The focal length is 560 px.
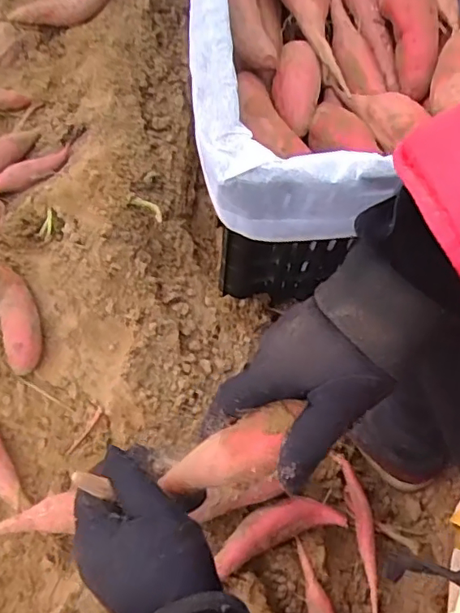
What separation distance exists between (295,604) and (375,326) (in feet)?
1.313

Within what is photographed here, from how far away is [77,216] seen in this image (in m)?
0.631

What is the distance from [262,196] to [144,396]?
0.246 metres

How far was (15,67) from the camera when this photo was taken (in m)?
0.781

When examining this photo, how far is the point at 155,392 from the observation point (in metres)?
0.587

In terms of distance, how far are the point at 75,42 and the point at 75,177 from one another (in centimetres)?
23.9

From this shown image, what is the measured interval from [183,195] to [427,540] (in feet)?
1.620

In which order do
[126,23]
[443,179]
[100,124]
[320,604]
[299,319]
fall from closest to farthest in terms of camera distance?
[443,179] → [299,319] → [320,604] → [100,124] → [126,23]

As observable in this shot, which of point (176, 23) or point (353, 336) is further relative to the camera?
point (176, 23)

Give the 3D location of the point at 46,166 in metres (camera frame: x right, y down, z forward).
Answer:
(-0.222, -0.170, 0.683)

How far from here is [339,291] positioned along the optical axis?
29.3 cm

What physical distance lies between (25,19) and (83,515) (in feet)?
2.395

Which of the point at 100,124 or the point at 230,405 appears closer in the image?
the point at 230,405

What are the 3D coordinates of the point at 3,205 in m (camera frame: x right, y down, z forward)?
(-0.269, -0.120, 0.673)

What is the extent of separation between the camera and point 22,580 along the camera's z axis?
1.804 ft

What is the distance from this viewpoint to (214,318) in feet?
2.124

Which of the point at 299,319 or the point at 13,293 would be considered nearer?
the point at 299,319

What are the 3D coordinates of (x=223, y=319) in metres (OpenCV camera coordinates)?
(-0.007, 0.014, 0.645)

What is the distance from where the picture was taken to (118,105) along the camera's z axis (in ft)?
2.325

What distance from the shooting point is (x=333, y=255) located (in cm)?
62.6

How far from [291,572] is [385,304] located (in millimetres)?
390

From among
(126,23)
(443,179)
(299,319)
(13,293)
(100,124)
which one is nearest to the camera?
(443,179)

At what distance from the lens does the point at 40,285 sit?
2.095 ft
